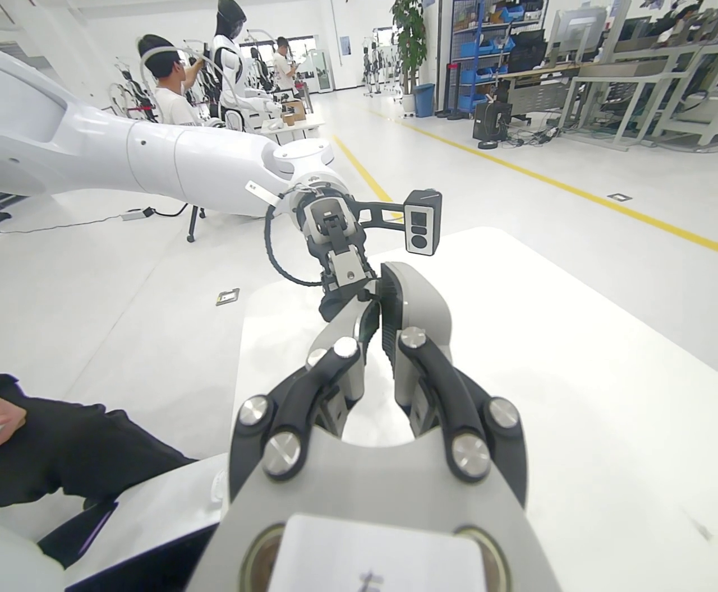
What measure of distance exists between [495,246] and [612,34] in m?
4.055

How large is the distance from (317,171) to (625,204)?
8.287 ft

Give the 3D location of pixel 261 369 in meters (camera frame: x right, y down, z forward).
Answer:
(-0.178, 0.139, 0.371)

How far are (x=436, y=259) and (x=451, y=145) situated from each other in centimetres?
349.2

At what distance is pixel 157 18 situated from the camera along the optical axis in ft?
13.877

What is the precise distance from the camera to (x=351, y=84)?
6.074 meters

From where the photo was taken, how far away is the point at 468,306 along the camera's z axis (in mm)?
431

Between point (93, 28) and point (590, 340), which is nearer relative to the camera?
point (590, 340)

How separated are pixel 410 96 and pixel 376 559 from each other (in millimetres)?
5816

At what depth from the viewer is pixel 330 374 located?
0.256 ft

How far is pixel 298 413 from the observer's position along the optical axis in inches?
2.59

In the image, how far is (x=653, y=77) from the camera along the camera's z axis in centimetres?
231.3

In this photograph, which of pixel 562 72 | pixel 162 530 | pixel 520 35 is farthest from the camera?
pixel 520 35

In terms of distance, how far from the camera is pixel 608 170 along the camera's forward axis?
233.9 cm

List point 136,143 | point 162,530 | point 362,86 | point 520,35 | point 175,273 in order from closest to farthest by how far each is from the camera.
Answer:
1. point 136,143
2. point 162,530
3. point 175,273
4. point 520,35
5. point 362,86

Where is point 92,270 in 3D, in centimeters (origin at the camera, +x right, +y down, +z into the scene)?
(-225.4, -5.0, 195.6)

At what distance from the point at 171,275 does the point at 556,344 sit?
7.486 ft

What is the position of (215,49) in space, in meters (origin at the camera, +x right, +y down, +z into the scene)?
(-1.263, -1.740, 1.912)

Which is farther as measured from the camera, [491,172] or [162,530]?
[491,172]

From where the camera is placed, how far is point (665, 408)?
0.936ft

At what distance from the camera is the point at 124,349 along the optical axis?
4.313 ft

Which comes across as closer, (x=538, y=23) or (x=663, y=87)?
(x=663, y=87)

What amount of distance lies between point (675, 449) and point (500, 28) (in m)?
5.418
